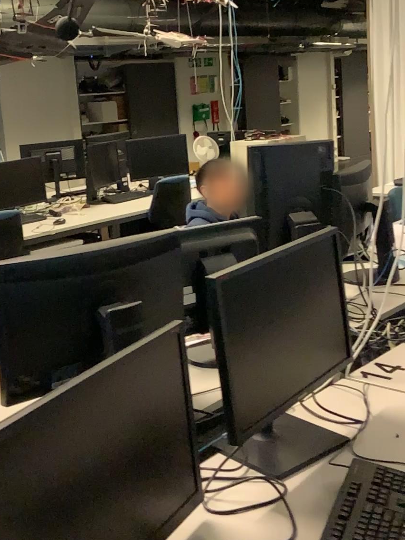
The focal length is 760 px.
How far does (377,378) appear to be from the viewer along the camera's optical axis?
222cm

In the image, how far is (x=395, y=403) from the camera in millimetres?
2040

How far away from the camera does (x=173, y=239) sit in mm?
2233

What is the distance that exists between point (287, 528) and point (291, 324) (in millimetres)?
466

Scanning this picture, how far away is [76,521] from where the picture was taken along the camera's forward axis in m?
1.25

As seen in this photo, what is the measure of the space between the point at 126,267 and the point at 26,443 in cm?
88

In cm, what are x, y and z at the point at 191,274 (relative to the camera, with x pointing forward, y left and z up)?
(239, 4, -1)

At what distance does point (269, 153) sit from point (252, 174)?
0.11 metres

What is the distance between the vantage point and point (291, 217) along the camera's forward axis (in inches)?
109

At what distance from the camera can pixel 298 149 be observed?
282cm

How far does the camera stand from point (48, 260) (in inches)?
72.6

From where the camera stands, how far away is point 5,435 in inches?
43.1

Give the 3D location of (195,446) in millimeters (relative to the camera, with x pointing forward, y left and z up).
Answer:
(1610, 16, -362)

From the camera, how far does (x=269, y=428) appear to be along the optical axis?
6.25 feet

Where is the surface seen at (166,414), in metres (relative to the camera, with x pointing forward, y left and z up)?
(1.49, 0.07, -0.27)
